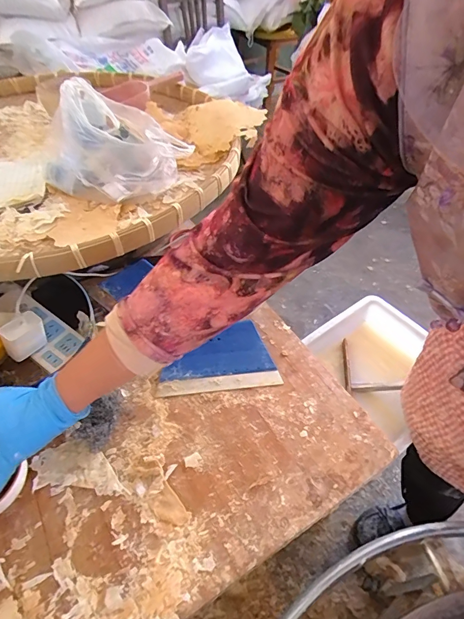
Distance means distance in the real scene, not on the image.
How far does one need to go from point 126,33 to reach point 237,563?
1.706 m

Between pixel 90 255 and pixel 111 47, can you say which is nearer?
pixel 90 255

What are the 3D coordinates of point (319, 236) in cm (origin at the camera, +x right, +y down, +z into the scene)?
(6.6, -5.5, 28.4)

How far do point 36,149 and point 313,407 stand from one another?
0.724 metres

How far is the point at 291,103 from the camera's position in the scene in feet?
0.760

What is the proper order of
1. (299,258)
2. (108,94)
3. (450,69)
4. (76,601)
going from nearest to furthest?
(450,69)
(299,258)
(76,601)
(108,94)

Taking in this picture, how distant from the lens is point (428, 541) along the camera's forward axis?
0.477m

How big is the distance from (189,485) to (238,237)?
1.199 ft

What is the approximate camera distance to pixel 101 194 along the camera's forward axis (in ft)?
2.034

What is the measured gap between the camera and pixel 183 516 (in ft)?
1.565

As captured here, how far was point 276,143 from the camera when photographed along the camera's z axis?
0.813 feet

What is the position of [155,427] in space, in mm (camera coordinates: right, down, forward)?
(-113, 175, 560)

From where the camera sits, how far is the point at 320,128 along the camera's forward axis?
0.220 meters

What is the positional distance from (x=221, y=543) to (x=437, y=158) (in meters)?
0.467

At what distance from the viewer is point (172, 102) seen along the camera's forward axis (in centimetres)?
90.5

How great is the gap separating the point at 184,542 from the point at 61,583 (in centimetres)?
14.4

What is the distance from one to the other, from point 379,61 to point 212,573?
0.510 meters

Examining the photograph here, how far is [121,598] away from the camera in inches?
16.81

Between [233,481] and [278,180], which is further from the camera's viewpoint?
[233,481]

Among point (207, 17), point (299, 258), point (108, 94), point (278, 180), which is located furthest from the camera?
point (207, 17)

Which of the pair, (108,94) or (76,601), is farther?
(108,94)

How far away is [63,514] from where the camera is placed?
48.5 cm

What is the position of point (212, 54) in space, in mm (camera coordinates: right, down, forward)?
(-76, -1016, 1506)
